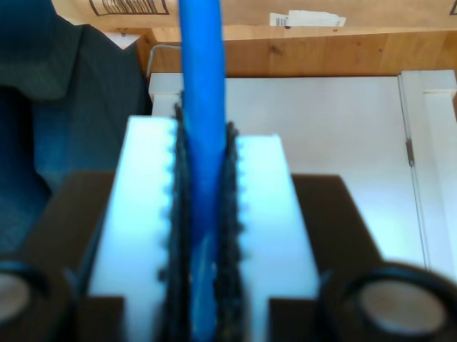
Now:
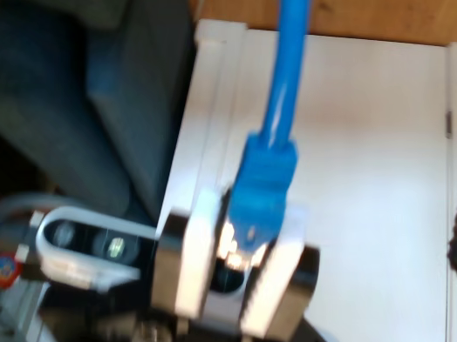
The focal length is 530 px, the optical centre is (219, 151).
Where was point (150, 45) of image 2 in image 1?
[101, 108]
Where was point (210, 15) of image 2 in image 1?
[161, 68]
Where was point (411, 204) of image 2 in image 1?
[386, 238]
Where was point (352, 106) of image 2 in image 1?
[314, 144]
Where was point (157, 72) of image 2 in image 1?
[112, 134]
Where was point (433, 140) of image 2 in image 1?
[397, 170]
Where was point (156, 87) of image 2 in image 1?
[112, 149]
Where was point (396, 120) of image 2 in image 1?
[359, 154]
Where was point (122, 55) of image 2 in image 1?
[72, 123]
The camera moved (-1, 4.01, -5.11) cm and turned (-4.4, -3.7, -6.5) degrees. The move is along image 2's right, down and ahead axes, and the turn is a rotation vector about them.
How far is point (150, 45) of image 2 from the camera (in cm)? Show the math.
Same point in image 1: (101, 108)
Lens distortion: small
Without the rotation = (101, 108) rotated by (4.4, 3.7, 6.5) degrees = (143, 56)
Disparity in y = 56 - 45 = 11 px
Pixels from centre = 56 - 151 = -95 px
Depth = (focal length × move down - pixels from centre × move ahead) / disparity = (530 × 4.01 - (-95) × (-5.11)) / 11 = (2125.3 - 485.45) / 11 = 1639.85 / 11 = 149.1 cm
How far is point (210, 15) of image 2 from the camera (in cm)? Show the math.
Same point in image 1: (161, 68)
Lens distortion: small
Without the rotation = (161, 68) rotated by (4.4, 3.7, 6.5) degrees = (207, 22)
Disparity in y = 22 - 15 = 7 px, too small to triangulate
Depth by eye ≈ 218.1 cm
